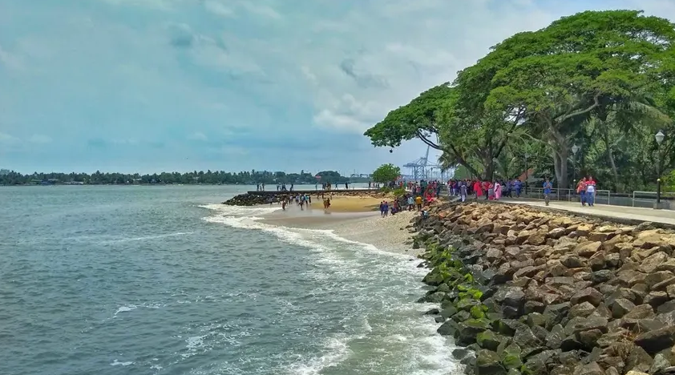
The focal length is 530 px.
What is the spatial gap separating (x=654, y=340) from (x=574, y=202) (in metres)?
18.5

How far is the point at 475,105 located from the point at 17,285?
2364 centimetres

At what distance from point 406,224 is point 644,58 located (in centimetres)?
1452

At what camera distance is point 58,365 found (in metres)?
10.6

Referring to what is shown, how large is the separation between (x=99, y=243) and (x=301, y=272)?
17.3m

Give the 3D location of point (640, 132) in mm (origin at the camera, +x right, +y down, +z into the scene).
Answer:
(18050, -3277, 32025)

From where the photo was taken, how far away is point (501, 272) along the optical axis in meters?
13.8

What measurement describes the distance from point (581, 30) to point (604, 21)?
113 cm

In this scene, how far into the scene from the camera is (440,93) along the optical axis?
1669 inches

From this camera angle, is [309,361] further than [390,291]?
No

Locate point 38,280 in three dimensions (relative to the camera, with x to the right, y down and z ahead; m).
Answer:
(-11.06, 3.46, 19.66)

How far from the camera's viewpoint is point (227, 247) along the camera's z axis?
1069 inches

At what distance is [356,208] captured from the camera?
160ft

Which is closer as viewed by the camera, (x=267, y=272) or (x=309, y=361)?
(x=309, y=361)

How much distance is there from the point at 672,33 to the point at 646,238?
1871 cm

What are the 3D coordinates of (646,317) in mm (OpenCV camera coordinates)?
(4895, 2064, 8529)

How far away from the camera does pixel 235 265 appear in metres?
21.8

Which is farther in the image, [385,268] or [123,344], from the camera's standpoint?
[385,268]

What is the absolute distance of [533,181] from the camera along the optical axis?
42.5 metres

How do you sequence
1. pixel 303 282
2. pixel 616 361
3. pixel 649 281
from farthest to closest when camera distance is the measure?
pixel 303 282
pixel 649 281
pixel 616 361

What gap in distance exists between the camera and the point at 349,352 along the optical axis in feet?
34.8

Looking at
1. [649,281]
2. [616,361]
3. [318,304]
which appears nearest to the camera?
[616,361]

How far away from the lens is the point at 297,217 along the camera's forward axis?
144 feet
